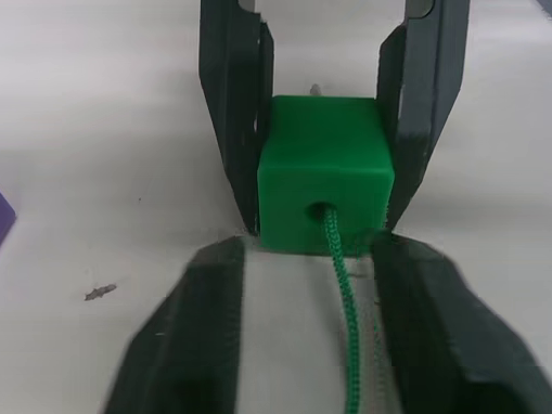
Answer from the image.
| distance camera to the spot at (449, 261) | 3.0in. |
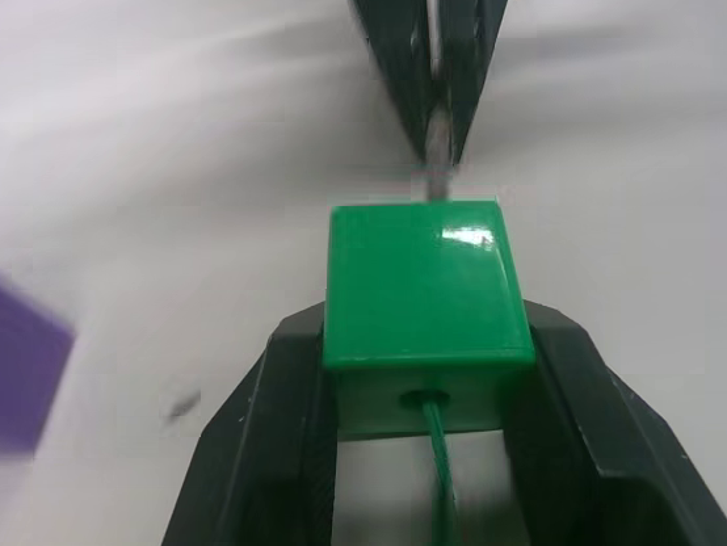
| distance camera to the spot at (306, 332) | 3.0in. |
